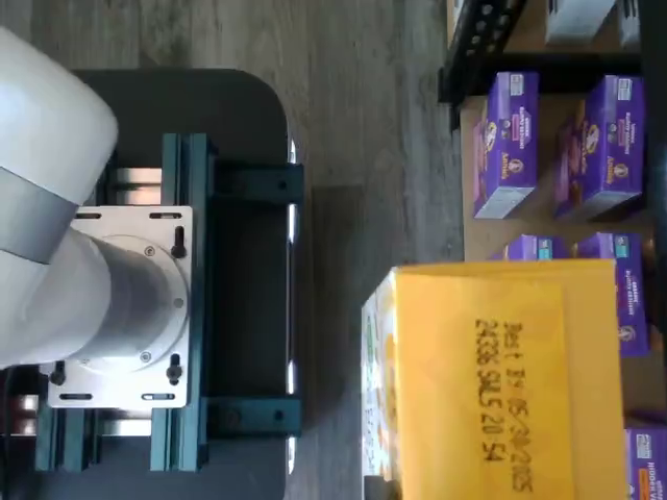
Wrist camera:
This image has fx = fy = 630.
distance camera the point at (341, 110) Approximately 104.6 cm.
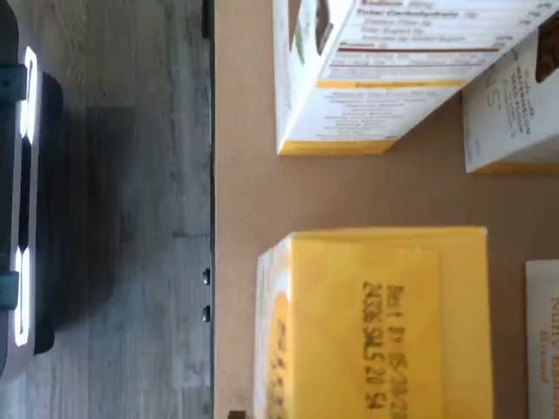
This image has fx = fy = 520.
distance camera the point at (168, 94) Approximately 99.4 cm.
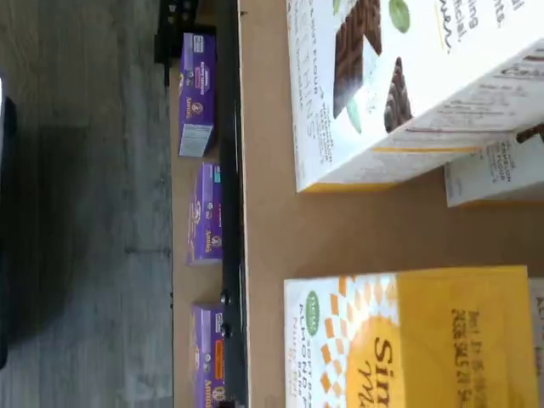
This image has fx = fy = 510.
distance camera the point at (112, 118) Approximately 99.4 cm.
